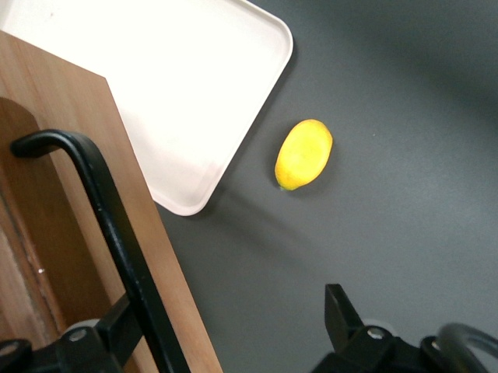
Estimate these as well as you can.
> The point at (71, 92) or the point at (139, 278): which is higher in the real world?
The point at (139, 278).
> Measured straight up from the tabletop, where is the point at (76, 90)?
About 20.3 cm.
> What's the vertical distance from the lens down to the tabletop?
About 37.7 cm.
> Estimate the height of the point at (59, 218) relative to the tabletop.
About 25.3 cm.
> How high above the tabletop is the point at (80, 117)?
About 21.1 cm.
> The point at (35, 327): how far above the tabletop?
About 28.1 cm.
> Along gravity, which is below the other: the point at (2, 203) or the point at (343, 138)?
The point at (343, 138).
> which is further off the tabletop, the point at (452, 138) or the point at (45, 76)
The point at (45, 76).
